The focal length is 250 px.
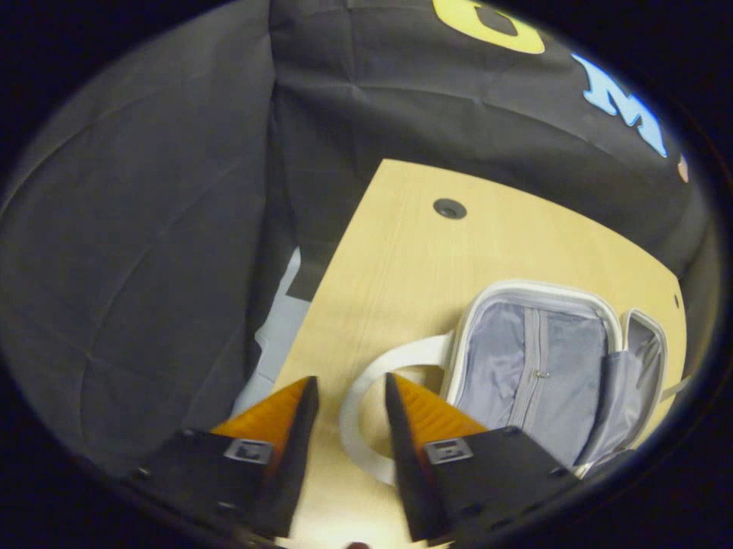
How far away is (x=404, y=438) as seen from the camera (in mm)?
75

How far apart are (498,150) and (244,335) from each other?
49.08 inches

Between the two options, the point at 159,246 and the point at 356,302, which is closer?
the point at 356,302

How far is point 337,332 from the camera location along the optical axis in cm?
30.3

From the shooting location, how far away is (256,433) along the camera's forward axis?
6.9 cm

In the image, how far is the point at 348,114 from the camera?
0.645 m

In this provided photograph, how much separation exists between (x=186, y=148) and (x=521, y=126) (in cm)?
94.7

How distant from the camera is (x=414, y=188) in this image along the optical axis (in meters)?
0.515

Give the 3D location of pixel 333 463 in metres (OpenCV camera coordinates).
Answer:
(-0.033, 0.241, 0.194)

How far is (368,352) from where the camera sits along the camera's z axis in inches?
11.23

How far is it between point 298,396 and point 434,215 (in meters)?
0.438

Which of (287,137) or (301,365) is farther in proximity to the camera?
(287,137)

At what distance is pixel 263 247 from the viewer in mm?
959

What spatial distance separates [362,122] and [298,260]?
892mm

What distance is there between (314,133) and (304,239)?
611mm

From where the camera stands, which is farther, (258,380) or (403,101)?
(258,380)

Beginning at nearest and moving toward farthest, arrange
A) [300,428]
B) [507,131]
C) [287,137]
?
[300,428]
[507,131]
[287,137]

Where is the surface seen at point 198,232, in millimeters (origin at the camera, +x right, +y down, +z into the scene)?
(-476, -141, 572)

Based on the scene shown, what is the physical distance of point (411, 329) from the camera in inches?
12.14

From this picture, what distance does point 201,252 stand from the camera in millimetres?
600

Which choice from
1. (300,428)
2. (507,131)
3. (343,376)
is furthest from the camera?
(507,131)

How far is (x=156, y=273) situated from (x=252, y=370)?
0.802m

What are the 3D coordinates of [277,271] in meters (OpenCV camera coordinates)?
(-0.441, -0.017, 1.157)
